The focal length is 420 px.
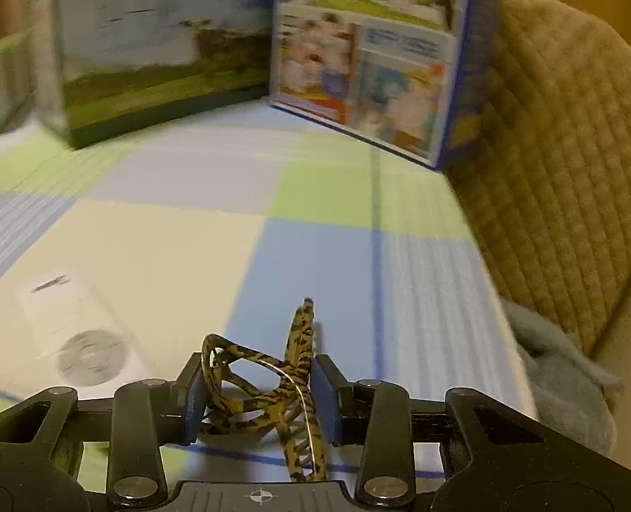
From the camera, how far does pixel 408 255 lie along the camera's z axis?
0.271 meters

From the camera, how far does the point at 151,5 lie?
0.340m

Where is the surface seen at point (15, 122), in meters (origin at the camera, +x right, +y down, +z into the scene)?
(-0.365, -0.171, 0.414)

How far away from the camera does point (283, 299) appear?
0.226m

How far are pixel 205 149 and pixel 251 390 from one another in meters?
0.285

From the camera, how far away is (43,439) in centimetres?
6.0

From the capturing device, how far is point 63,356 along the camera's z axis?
0.158 m

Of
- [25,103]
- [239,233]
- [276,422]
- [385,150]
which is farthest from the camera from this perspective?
[25,103]

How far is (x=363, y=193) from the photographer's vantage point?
331 mm

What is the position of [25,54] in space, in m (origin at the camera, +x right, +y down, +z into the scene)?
(-0.394, -0.289, 0.445)

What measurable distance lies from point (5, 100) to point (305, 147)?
1.212 ft

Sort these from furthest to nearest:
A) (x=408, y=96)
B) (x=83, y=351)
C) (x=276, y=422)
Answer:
(x=408, y=96) → (x=83, y=351) → (x=276, y=422)

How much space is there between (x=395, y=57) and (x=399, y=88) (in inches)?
1.15

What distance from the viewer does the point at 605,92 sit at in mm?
420

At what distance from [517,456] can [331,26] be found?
1.362 ft

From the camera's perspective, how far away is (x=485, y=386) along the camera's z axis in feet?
0.629

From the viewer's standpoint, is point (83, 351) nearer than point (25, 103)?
Yes

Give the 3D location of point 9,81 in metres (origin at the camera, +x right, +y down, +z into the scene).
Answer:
(-0.371, -0.223, 0.397)

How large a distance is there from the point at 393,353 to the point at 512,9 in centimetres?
42.4

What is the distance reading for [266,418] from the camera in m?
0.131

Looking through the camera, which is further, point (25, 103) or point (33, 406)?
point (25, 103)

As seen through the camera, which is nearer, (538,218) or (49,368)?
(49,368)

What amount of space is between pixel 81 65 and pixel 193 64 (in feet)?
0.428
